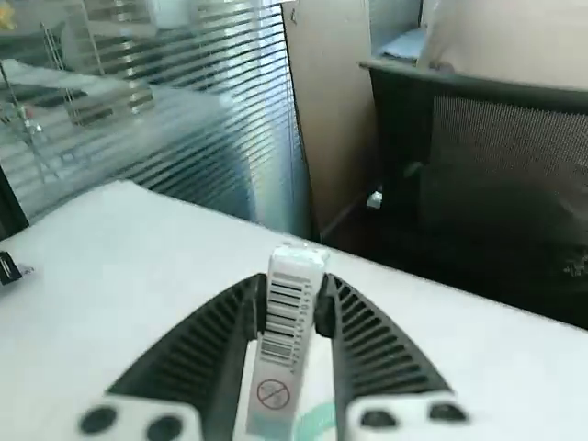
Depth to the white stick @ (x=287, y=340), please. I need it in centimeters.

Roughly 13.8 centimeters.

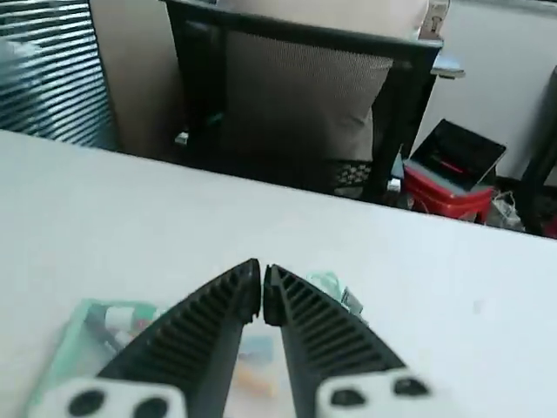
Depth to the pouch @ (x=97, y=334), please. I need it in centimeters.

Roughly 34.0 centimeters.

